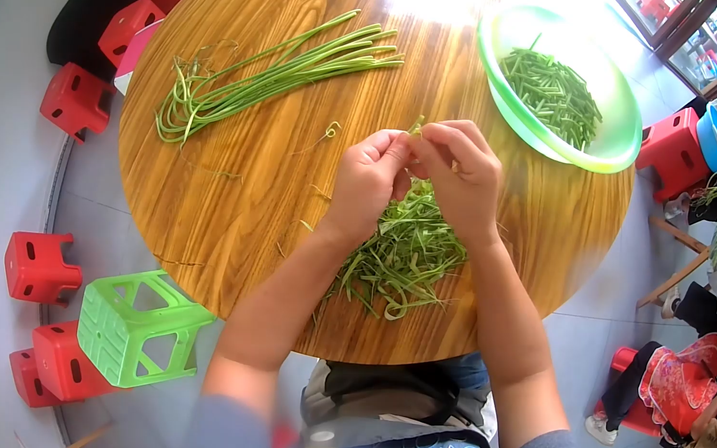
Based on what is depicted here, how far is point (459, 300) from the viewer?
0.339 m

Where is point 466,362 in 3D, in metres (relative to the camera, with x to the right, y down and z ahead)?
(0.175, 0.222, 0.415)

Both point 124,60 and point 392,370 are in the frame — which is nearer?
point 392,370

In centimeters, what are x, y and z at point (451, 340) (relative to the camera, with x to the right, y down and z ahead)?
(11.6, 14.4, 33.1)

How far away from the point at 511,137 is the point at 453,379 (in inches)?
15.15

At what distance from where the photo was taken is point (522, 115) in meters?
0.282

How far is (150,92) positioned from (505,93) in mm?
591

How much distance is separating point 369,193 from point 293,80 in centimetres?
26.0

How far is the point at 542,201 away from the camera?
1.160 feet

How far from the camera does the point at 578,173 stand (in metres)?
0.357

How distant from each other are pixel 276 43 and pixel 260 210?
0.297 m

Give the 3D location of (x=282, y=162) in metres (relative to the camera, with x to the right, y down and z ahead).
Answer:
(-0.101, -0.083, 0.379)

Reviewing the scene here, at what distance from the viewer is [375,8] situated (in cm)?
42.6

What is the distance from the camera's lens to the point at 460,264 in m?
0.344

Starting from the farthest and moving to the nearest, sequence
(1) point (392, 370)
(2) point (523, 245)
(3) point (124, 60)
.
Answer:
(3) point (124, 60) → (1) point (392, 370) → (2) point (523, 245)

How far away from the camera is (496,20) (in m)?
0.313

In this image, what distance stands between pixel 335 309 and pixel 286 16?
1.659 feet

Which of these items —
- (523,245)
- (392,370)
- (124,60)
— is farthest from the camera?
(124,60)

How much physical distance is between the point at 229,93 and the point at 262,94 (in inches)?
2.24

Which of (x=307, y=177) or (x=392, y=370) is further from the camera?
(x=392, y=370)

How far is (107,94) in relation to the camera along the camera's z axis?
1122 millimetres

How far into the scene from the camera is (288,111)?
0.393 m
